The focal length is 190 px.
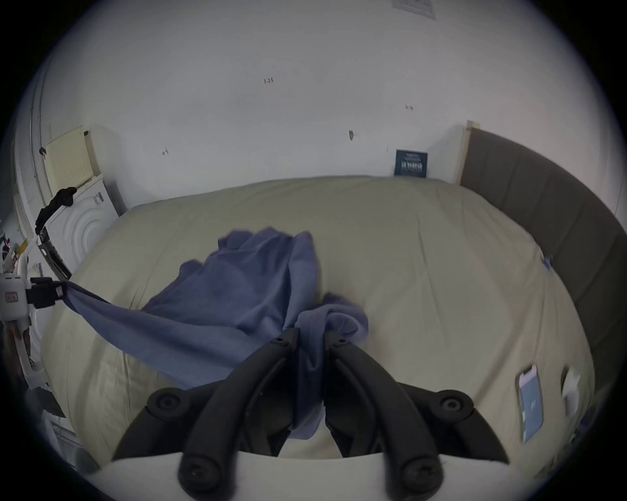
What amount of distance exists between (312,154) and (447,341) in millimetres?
822

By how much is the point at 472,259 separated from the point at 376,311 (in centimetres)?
27.7

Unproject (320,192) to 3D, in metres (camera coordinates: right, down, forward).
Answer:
(0.025, -0.199, 0.619)

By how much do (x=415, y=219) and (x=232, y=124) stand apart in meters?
0.832

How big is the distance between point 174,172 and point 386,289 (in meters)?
1.140

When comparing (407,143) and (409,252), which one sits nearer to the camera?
(409,252)

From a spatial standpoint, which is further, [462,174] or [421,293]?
[462,174]

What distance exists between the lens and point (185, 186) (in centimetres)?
83.8

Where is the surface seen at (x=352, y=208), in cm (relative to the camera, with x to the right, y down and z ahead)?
(11.0, -12.0, 51.7)

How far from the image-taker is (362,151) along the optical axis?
0.749 metres

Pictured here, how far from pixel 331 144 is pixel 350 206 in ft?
1.308

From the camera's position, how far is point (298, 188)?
2.194ft

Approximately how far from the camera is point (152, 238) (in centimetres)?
49.7

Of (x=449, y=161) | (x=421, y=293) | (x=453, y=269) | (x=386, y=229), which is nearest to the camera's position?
(x=421, y=293)

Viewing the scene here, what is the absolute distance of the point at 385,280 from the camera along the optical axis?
0.313m

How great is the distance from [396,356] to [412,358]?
24 mm

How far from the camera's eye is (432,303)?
0.869 ft

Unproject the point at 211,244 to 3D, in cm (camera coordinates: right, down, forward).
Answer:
(-26.4, -1.6, 43.2)

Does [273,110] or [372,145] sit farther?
[372,145]

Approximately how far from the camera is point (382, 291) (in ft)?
0.972

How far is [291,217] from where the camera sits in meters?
0.503

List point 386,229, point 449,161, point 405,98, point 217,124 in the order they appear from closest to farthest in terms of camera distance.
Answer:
1. point 386,229
2. point 405,98
3. point 217,124
4. point 449,161

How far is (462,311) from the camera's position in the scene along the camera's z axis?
0.788 feet
